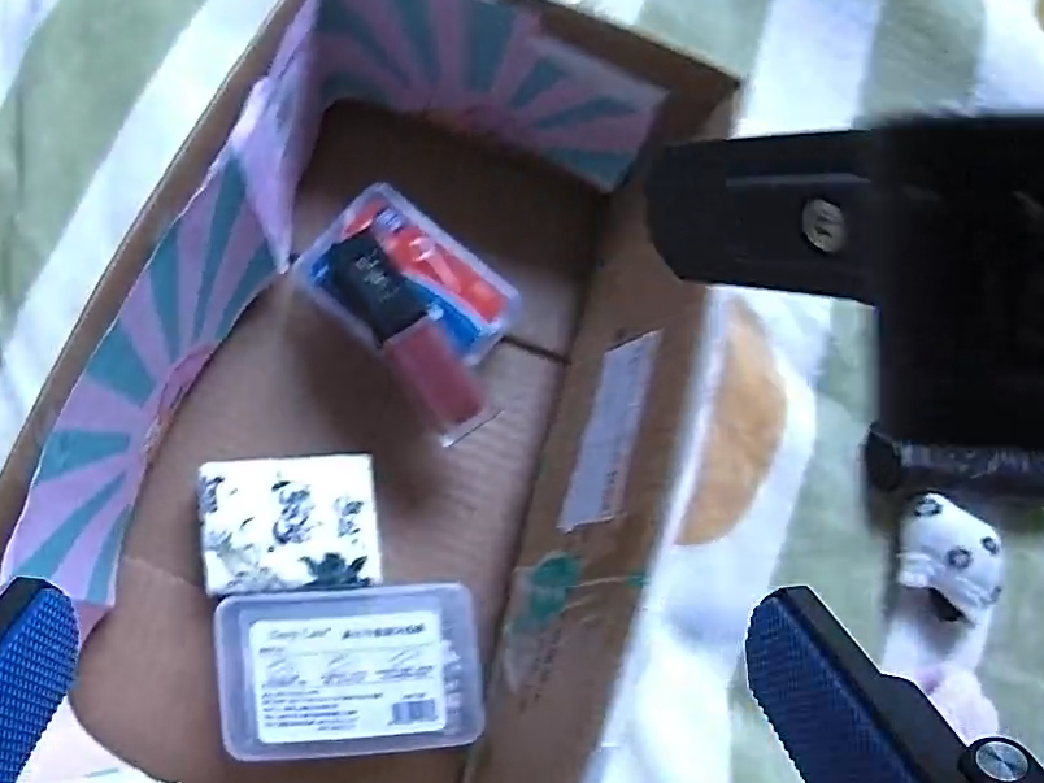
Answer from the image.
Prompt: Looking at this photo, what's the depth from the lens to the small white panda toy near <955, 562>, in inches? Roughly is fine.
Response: 12 in

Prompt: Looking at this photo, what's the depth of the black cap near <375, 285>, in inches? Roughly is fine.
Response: 12 in

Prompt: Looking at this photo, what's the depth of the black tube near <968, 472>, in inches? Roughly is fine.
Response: 13 in

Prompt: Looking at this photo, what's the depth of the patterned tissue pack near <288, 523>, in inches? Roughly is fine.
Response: 12 in

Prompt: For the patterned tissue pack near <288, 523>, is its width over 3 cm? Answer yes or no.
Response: yes

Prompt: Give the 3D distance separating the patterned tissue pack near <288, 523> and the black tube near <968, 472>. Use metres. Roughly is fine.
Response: 0.32 m

